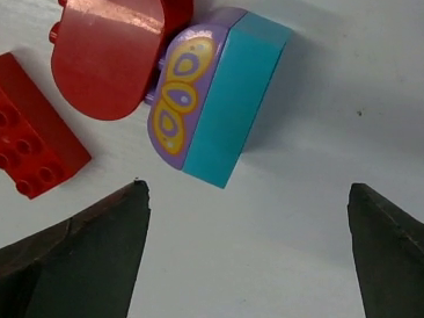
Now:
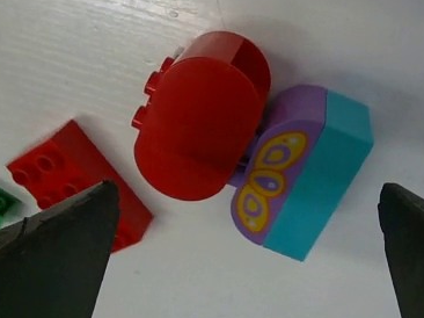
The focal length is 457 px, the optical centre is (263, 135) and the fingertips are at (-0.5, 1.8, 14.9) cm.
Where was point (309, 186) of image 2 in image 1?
[222, 101]
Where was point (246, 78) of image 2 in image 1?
out of view
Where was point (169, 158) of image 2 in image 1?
[85, 73]
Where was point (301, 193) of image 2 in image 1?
[215, 108]
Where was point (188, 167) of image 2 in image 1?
[103, 82]
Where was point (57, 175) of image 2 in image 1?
out of view
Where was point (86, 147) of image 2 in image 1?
[19, 77]
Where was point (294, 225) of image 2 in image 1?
[211, 146]
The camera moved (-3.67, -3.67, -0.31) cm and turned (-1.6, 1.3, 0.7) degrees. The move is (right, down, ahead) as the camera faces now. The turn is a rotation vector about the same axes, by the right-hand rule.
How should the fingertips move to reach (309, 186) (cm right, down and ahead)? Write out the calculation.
Same point in image 1: (222, 101)
Lens distortion: small
Without the rotation = (222, 101) rotated by (1.6, -1.3, -0.7) degrees = (211, 89)
Shift in x = 211 - 309 = -98 px
Pixels from centre = 211 - 263 = -52 px
Depth = (focal length × move right - pixels from centre × move ahead) / shift = (457 × (-3.67) - (-52) × (-0.31)) / (-98) = (-1677.19 - 16.12) / (-98) = -1693.31 / (-98) = 17.3 cm
Right of the camera = (x - centre x) × depth / focal length = (309 - 263) × 17.3 / 457 = 1.7 cm
Down from the camera = (y - centre y) × depth / focal length = (186 - 135) × 17.3 / 457 = 1.9 cm
Offset = (right, down, depth) - fingertips = (1.7, 1.9, 17.3) - (-0.5, 1.8, 14.9) = (2.2, 0.1, 2.4) cm
Would the fingertips close on that exact spot? no
